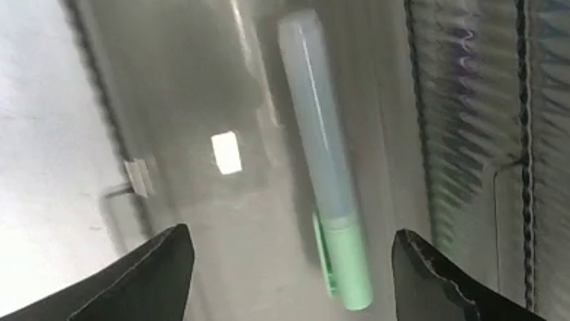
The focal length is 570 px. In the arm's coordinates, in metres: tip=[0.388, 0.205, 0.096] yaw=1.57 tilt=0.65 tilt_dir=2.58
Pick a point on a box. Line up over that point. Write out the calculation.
Box: pixel (142, 114)
Spot straight below the gripper: (223, 156)
Error right in the image: about -0.028 m
Error up in the image: about 0.019 m
Image right, in the arm's axes = (cos(yaw), sin(yaw)) = (cos(1.57), sin(1.57)) = (0.001, 1.000)
Image up, in the arm's axes = (-sin(yaw), cos(yaw)) = (-1.000, 0.001)
Move = error right * image right + error up * image up = -0.028 * (0.001, 1.000) + 0.019 * (-1.000, 0.001) = (-0.019, -0.028) m
New position = tip + move = (0.388, 0.205) + (-0.019, -0.028) = (0.369, 0.177) m
Distance to move = sqrt((-0.019)^2 + (-0.028)^2) = 0.034 m
Lined up to begin with (within 0.02 m)? 0.034 >= 0.02, so no
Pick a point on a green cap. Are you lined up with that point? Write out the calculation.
Green cap: pixel (348, 265)
Spot straight below the gripper: (223, 156)
Error right in the image: about 0.048 m
Error up in the image: about -0.048 m
Image right, in the arm's axes = (cos(yaw), sin(yaw)) = (cos(1.57), sin(1.57)) = (0.001, 1.000)
Image up, in the arm's axes = (-sin(yaw), cos(yaw)) = (-1.000, 0.001)
Move = error right * image right + error up * image up = 0.048 * (0.001, 1.000) + (-0.048) * (-1.000, 0.001) = (0.048, 0.048) m
New position = tip + move = (0.388, 0.205) + (0.048, 0.048) = (0.436, 0.253) m
Distance to move = sqrt(0.048^2 + 0.048^2) = 0.068 m
Lined up (within 0.02 m)? 0.068 >= 0.02, so no
